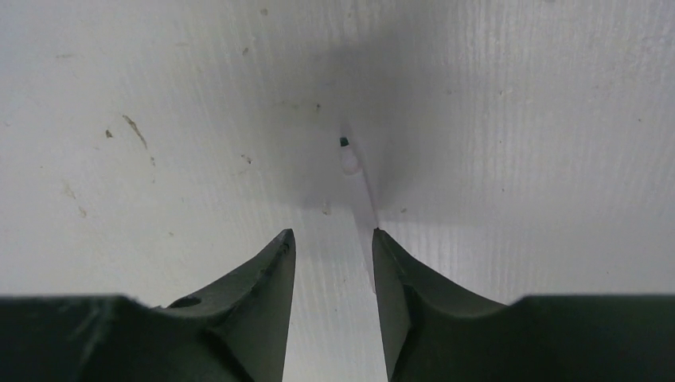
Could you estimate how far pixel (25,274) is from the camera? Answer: approx. 24.1 centimeters
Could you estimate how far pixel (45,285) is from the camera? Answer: approx. 24.2 centimeters
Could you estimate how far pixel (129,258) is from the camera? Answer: approx. 21.0 centimeters
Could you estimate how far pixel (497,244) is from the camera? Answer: approx. 15.6 centimeters
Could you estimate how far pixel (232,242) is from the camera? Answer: approx. 18.7 centimeters
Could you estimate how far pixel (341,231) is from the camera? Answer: approx. 17.0 centimeters
